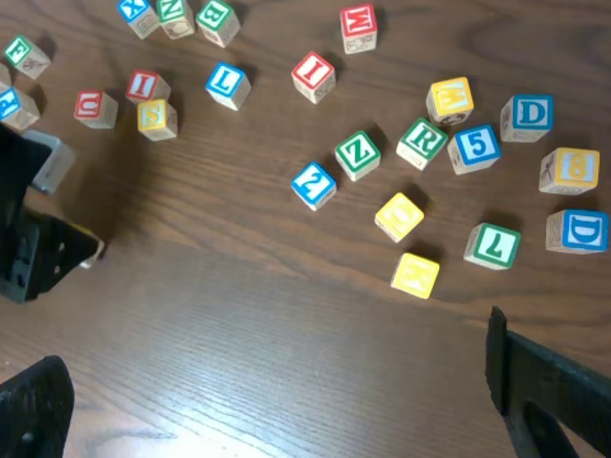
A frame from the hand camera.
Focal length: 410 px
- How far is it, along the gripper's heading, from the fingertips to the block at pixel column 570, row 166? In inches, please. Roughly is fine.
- Around 10 inches.
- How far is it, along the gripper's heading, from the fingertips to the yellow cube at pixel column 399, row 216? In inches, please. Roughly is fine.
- Around 10 inches.
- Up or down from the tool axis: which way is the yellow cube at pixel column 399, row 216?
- Down.
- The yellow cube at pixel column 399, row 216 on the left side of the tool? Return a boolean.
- False
